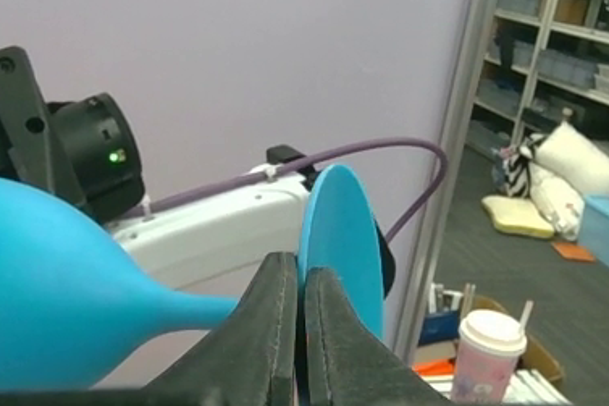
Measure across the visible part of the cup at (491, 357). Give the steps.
Real span ≈ 7.6 cm
Edge pixels: (457, 353), (517, 361)
Span in pixels = √((517 - 457)² + (361 - 353)²) = 61 px
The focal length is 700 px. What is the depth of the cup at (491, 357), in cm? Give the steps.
Depth = focal length · real span / span in pixels = 700 · 7.6 / 61 = 87.2 cm
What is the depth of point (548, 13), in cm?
474.4
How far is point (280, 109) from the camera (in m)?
0.853
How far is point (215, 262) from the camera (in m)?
0.479
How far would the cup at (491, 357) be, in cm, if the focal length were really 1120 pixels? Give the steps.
Depth = focal length · real span / span in pixels = 1120 · 7.6 / 61 = 139.5 cm
